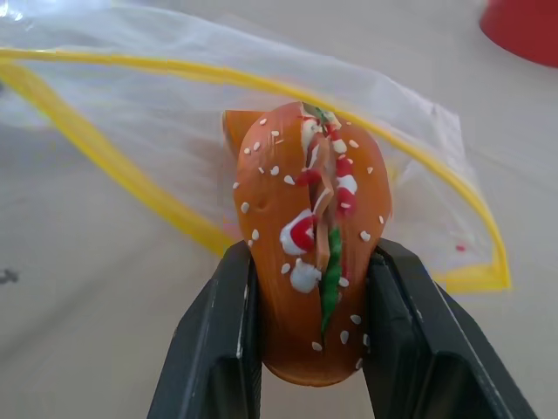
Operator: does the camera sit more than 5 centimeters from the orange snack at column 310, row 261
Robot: Yes
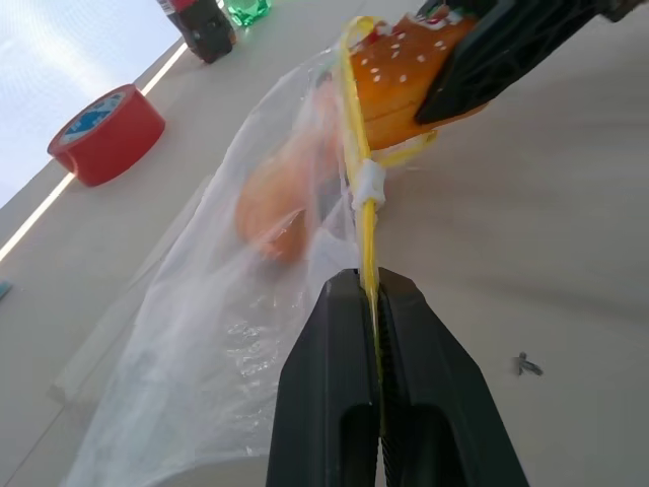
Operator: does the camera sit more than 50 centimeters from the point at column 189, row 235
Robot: No
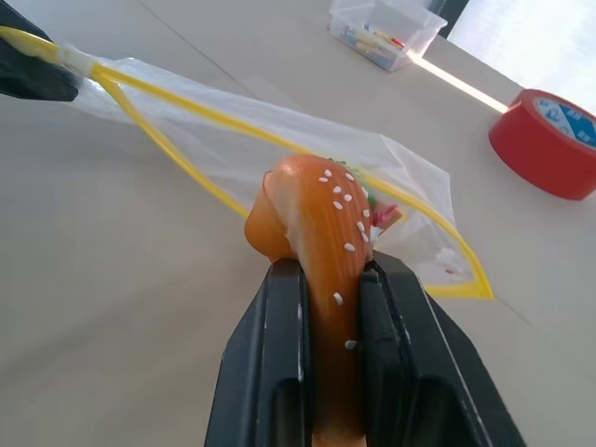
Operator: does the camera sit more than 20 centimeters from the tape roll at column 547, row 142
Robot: Yes
